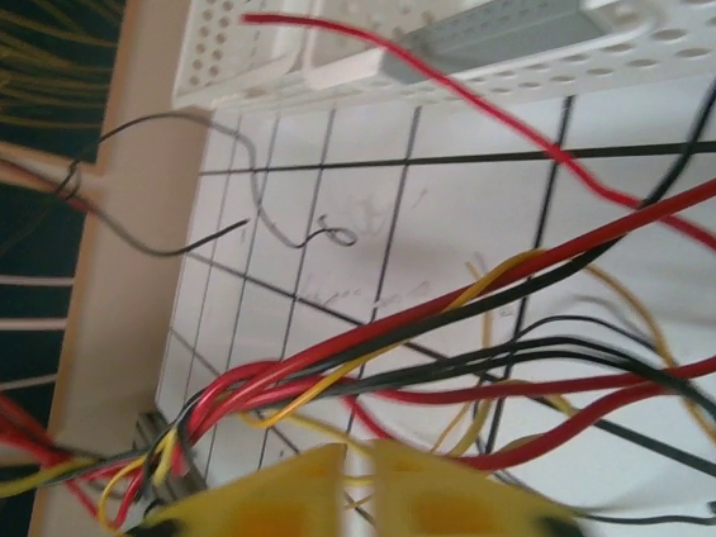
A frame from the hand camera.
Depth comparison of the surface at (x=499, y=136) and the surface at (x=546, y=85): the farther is the surface at (x=499, y=136).
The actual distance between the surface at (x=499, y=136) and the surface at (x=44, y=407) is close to 65.7 cm.
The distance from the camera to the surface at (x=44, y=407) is 62.8 cm.
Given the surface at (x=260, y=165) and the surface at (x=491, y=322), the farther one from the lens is the surface at (x=260, y=165).
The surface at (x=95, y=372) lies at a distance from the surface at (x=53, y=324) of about 8.4 cm.
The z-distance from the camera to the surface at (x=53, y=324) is 62.4 cm.
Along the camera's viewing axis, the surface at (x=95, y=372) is 65.8 cm out.
